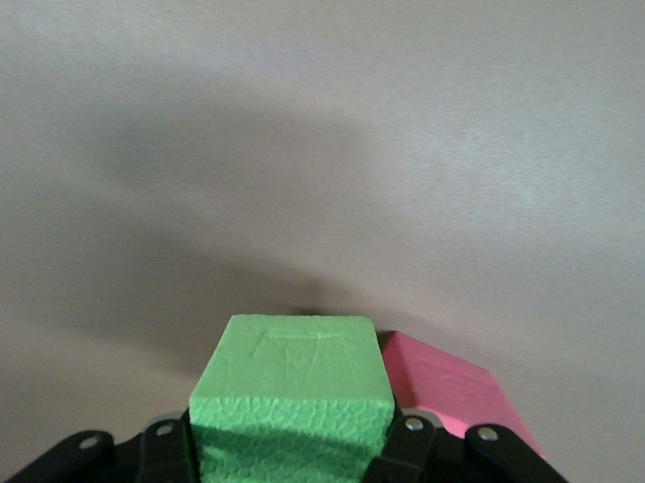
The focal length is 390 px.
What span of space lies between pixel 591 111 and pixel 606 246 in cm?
6.8

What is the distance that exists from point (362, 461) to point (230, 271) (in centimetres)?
11.6

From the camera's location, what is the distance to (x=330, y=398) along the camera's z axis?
4.63 inches

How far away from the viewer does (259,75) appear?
0.588 ft

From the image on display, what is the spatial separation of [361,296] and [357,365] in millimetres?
73

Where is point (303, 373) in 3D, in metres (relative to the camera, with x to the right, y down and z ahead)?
(-0.007, 0.043, 0.129)

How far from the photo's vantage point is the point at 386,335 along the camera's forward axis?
0.695 ft

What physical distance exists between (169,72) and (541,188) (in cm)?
18.6

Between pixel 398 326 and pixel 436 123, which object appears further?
pixel 398 326

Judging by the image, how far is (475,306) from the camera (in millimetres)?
206

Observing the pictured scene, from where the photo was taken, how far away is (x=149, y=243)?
201mm

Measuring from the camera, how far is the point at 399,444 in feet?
0.338

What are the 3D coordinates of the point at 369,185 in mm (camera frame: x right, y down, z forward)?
(22, -28, 191)

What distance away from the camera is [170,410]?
227mm

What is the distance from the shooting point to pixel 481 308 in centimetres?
20.6

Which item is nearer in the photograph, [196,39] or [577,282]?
[196,39]

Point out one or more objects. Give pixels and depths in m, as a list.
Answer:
- red block (443, 387): 0.177 m
- green block (290, 398): 0.117 m
